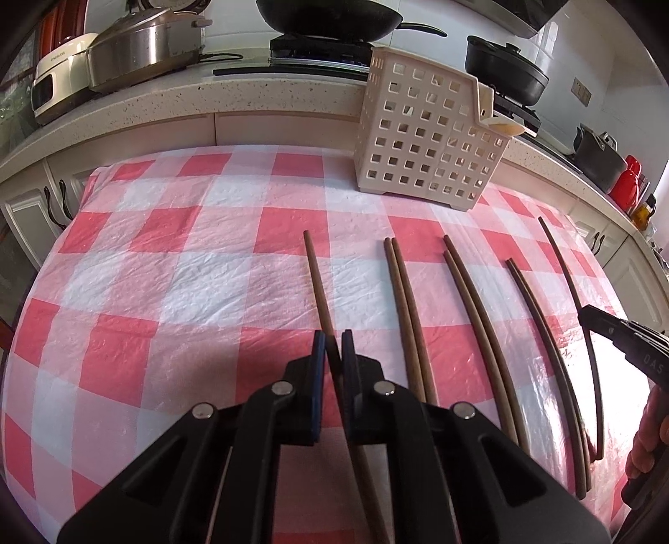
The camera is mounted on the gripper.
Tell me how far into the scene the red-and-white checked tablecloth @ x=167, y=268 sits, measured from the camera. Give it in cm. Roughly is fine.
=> 16 cm.
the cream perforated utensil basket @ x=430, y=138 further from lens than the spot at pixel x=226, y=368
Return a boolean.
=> True
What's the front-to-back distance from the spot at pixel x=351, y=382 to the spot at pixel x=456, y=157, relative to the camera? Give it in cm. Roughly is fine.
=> 13 cm.
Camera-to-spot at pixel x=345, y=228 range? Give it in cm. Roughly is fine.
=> 21 cm.
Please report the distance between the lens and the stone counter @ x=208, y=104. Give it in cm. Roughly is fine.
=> 22 cm.
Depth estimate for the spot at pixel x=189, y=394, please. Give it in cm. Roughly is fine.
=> 11 cm.
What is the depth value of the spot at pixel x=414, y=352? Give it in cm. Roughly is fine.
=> 14 cm.
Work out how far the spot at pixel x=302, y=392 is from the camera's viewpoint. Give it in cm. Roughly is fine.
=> 8 cm.
